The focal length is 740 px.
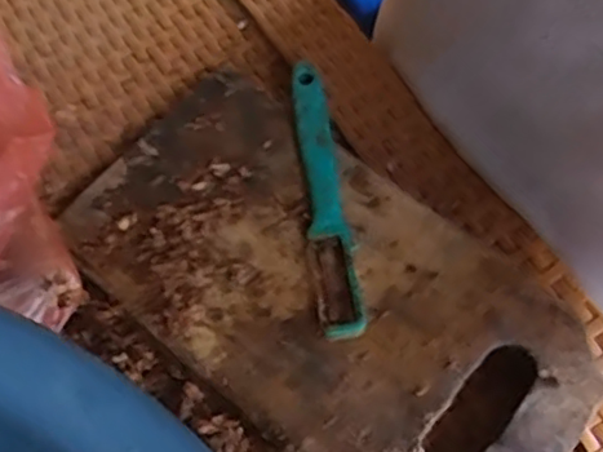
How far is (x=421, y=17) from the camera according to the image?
0.430 m

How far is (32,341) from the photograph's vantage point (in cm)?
20.7

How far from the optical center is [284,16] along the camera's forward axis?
1.653ft

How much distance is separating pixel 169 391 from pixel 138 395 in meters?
0.180

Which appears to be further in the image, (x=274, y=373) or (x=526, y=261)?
(x=526, y=261)

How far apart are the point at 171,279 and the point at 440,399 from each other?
150mm

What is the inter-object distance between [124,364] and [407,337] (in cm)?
14.6

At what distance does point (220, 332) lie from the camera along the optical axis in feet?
1.253

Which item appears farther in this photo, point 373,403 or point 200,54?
point 200,54

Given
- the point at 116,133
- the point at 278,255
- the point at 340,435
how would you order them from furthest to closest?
the point at 116,133 → the point at 278,255 → the point at 340,435

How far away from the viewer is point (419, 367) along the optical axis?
1.244ft

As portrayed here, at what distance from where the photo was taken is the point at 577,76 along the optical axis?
13.12 inches

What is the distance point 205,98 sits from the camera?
1.465 feet

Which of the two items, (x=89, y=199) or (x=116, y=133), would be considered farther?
(x=116, y=133)

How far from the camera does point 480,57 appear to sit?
1.294 feet

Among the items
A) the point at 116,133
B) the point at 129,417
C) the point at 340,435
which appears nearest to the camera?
the point at 129,417

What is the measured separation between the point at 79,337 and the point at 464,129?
0.254 meters

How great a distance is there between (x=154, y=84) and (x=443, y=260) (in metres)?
0.216

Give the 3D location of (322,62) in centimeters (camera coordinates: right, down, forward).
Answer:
(1.3, -10.7, 48.5)

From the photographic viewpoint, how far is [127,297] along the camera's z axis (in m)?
0.390

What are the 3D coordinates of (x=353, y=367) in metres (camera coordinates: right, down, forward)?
(0.026, 0.072, 0.378)

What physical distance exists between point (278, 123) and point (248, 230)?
74 millimetres

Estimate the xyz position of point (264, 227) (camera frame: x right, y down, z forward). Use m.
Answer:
(-0.021, 0.001, 0.411)
